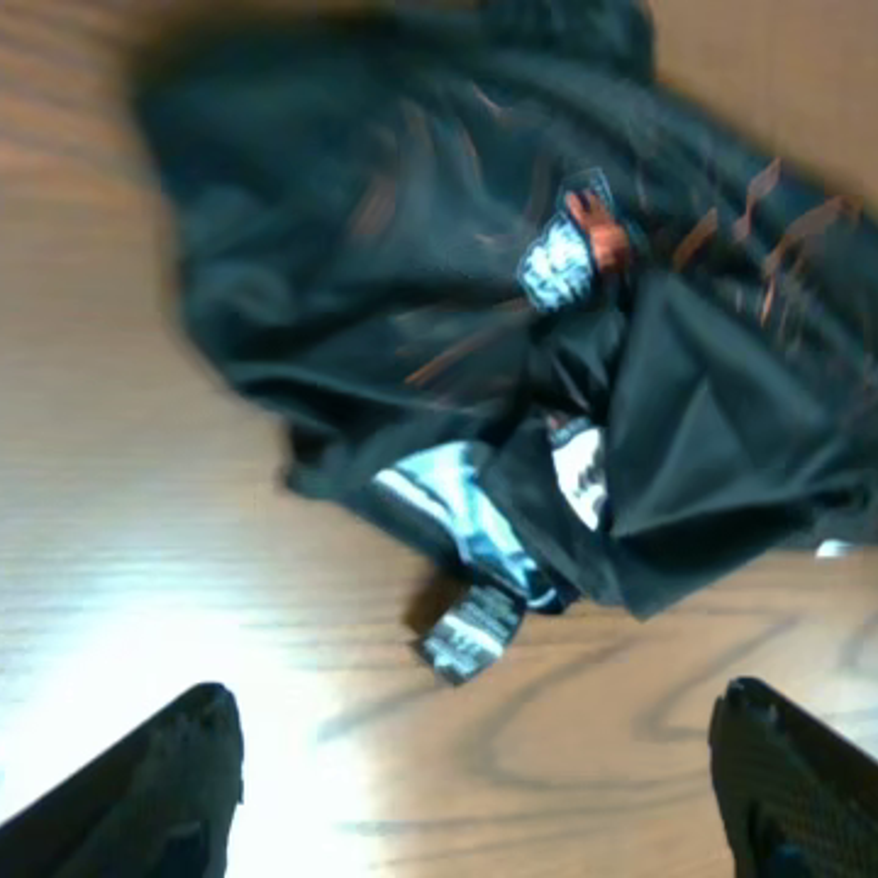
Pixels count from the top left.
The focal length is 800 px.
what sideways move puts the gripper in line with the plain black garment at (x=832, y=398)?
17.6 cm to the right
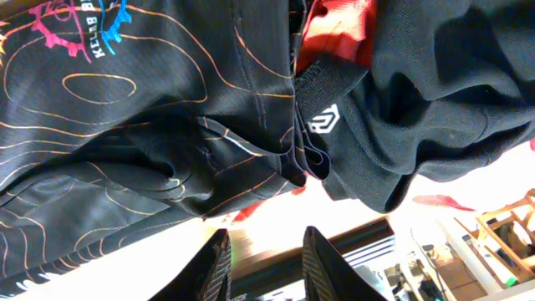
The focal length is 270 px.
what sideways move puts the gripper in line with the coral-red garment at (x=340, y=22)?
3.2 cm to the right
